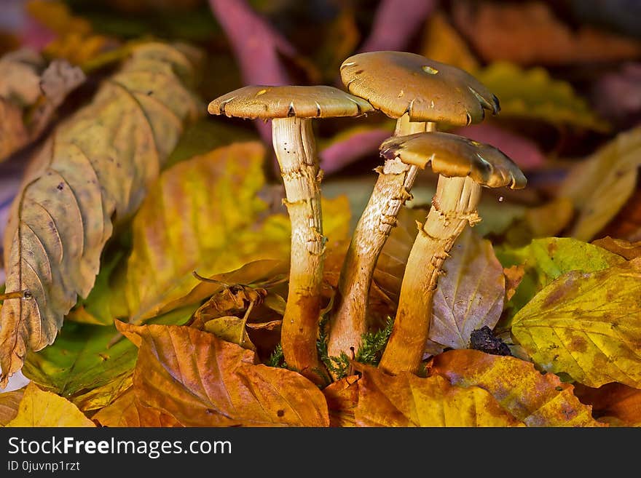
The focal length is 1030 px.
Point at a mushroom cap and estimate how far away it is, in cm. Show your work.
Location: (289, 102)
Endpoints: (209, 104), (371, 105)
Apparent span = √((371 − 209)² + (105 − 104)²) = 162 px
Actual span ≈ 4.6 cm
Distance from the camera = focal length × actual span / apparent span = 1030 × 4.6 / 162 = 29.2 cm
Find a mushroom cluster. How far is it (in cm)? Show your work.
Location: (392, 188)
Endpoints: (319, 380), (403, 54)
Apparent span = √((403 − 319)² + (380 − 54)²) = 337 px
Actual span ≈ 10.1 cm
Distance from the camera = focal length × actual span / apparent span = 1030 × 10.1 / 337 = 30.9 cm
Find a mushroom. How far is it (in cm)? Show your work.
Location: (393, 185)
Endpoints: (334, 355), (426, 58)
Apparent span = √((426 − 334)² + (355 − 58)²) = 311 px
Actual span ≈ 9.1 cm
Distance from the camera = focal length × actual span / apparent span = 1030 × 9.1 / 311 = 30.1 cm
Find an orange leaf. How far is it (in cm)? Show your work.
Location: (218, 381)
Endpoints: (118, 329), (328, 416)
Apparent span = √((328 − 118)² + (416 − 329)²) = 227 px
Actual span ≈ 6.8 cm
Distance from the camera = focal length × actual span / apparent span = 1030 × 6.8 / 227 = 30.9 cm
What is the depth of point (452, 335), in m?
0.33
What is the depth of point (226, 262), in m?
0.39
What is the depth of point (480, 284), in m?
0.34
